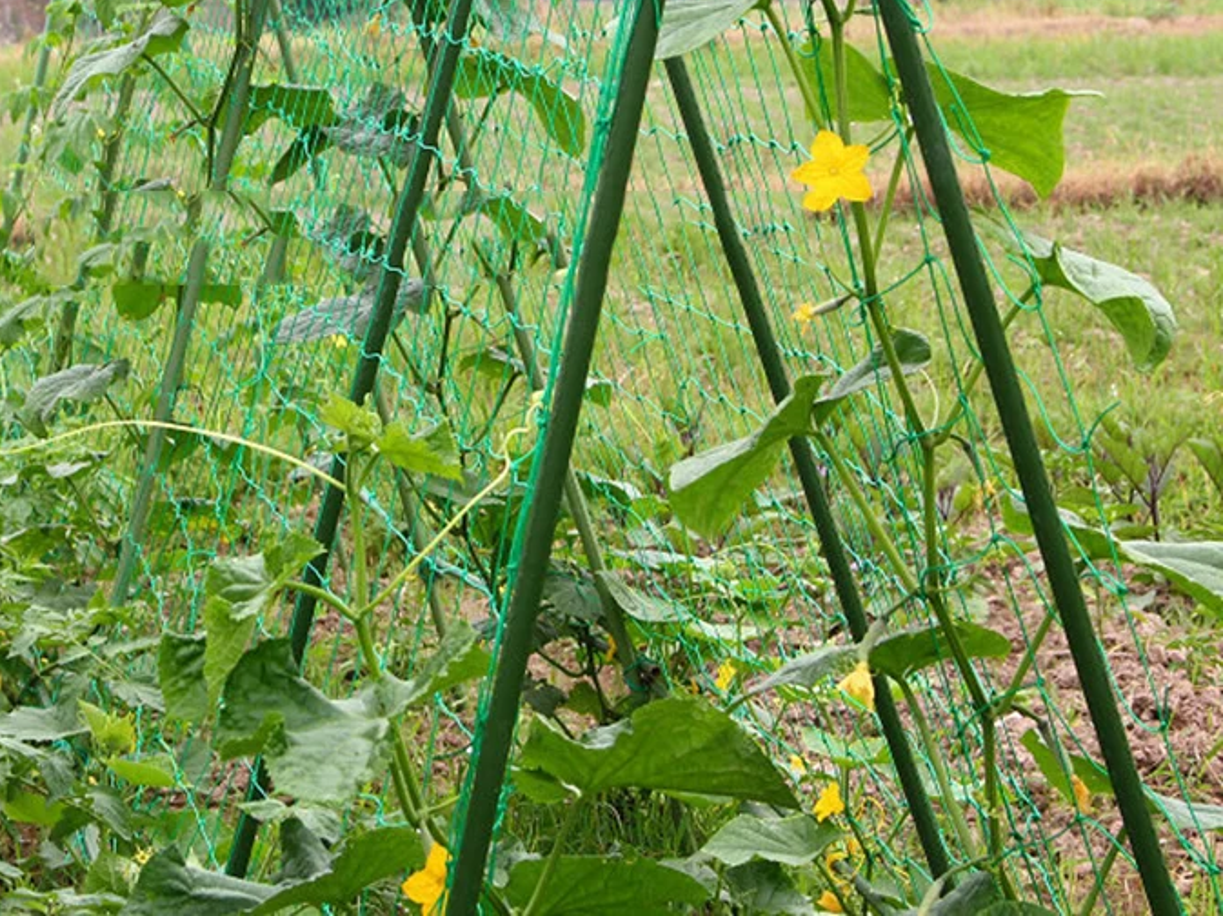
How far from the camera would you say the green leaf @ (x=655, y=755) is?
8.8 ft
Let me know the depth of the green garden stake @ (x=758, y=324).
10.4 ft
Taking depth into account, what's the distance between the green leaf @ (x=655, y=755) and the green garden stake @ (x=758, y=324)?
2.1 ft
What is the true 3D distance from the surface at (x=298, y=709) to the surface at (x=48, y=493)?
6.1 ft
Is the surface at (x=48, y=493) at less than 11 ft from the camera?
no
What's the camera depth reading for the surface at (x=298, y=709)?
9.2 ft
